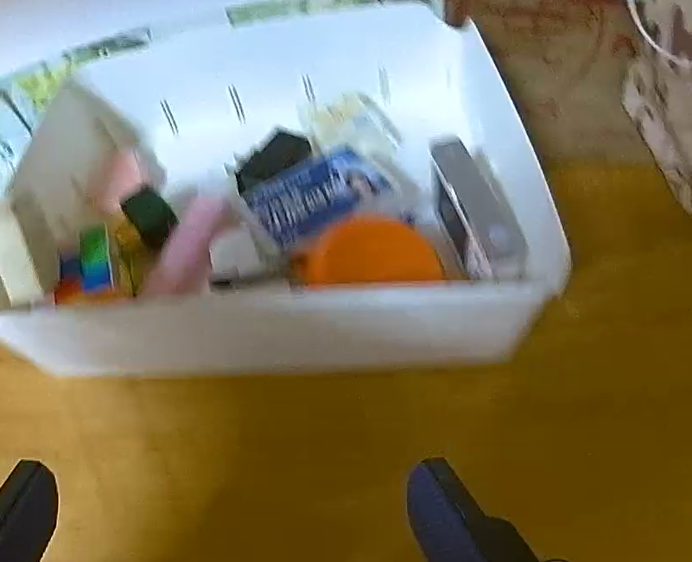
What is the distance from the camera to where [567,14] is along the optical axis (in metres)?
0.354

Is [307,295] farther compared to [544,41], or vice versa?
[544,41]

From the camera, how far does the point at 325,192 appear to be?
32.1 cm

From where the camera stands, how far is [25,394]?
30.0 cm

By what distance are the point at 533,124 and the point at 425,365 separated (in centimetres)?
22.6

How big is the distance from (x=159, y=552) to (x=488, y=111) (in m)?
0.318

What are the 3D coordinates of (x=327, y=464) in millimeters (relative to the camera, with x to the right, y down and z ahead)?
(-7, 94, 263)

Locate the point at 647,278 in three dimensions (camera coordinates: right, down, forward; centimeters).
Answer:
(19.9, -0.6, 31.0)

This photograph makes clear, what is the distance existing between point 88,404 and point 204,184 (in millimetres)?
183

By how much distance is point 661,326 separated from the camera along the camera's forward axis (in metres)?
0.291

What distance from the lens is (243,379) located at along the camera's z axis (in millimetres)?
295

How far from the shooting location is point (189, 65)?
376mm

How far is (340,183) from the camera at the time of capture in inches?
12.79

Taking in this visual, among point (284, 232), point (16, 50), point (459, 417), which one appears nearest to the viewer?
point (459, 417)

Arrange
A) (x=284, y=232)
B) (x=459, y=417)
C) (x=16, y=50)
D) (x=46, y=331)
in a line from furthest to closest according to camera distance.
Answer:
1. (x=16, y=50)
2. (x=284, y=232)
3. (x=459, y=417)
4. (x=46, y=331)

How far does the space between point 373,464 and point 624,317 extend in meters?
0.177

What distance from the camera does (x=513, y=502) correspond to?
24.4cm

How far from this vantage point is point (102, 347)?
0.852ft

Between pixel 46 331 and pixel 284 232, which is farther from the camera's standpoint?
pixel 284 232

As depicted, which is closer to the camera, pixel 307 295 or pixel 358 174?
pixel 307 295

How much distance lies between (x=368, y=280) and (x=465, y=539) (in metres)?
0.196

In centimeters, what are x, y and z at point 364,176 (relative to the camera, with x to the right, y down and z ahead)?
(1.2, -6.4, 32.7)

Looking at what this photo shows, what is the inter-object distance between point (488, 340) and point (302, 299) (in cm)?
10.0
